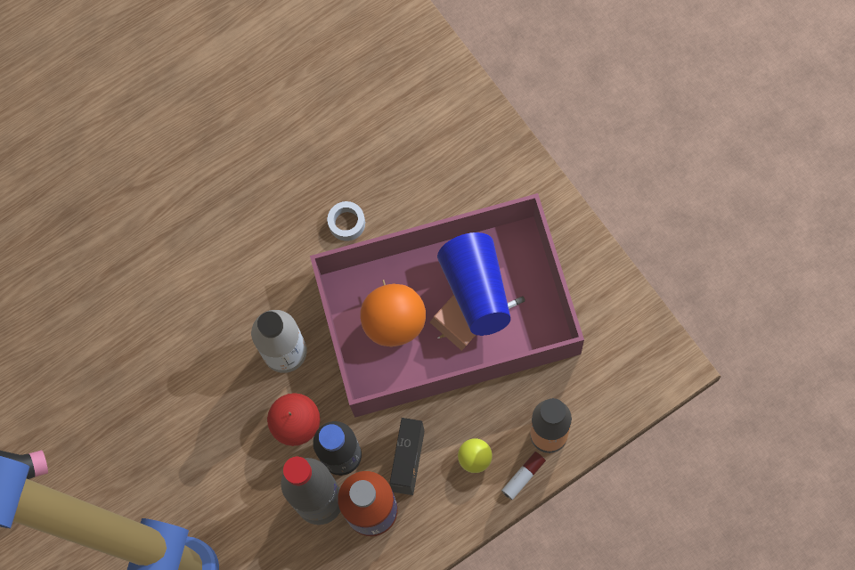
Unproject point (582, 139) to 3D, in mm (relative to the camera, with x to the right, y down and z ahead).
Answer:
(309, -289, 3061)

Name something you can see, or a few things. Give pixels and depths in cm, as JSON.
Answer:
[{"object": "bottle", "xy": [550, 426], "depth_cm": 181.8}]

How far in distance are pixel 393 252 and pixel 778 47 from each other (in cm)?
139.7

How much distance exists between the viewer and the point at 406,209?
203.6 centimetres

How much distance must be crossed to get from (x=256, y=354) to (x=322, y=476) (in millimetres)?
268

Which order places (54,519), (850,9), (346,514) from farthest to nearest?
1. (850,9)
2. (346,514)
3. (54,519)

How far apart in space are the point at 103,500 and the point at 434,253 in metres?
0.527

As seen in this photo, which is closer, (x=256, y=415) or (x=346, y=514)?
(x=346, y=514)

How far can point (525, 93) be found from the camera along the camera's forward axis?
3.094 metres

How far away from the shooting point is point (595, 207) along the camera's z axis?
3019 mm

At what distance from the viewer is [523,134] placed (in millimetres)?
2060

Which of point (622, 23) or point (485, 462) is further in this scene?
point (622, 23)

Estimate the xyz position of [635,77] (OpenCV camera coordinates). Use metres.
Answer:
(0.418, -0.416, 3.094)

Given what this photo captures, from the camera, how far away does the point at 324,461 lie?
73.23 inches

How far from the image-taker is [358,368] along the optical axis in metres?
1.975

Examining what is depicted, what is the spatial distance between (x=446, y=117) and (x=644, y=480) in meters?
1.057

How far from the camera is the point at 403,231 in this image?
6.394 feet

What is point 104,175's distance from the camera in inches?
81.42
